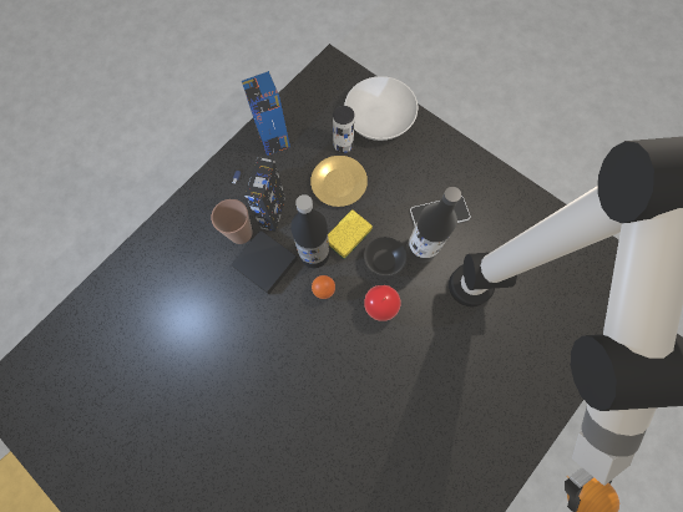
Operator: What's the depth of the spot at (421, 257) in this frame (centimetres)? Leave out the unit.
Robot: 99.7
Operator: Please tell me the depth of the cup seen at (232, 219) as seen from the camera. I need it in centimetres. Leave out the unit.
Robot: 104.4
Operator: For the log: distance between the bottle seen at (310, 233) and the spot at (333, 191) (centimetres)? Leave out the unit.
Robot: 28.9
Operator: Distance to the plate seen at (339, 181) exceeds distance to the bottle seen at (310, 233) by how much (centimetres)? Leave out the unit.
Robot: 26.7
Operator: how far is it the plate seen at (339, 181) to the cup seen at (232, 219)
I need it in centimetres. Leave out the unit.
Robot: 29.7
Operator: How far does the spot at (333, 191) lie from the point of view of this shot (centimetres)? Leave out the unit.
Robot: 109.4
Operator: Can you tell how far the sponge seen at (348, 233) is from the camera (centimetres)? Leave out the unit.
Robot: 102.9
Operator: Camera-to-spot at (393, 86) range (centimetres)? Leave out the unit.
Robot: 115.5
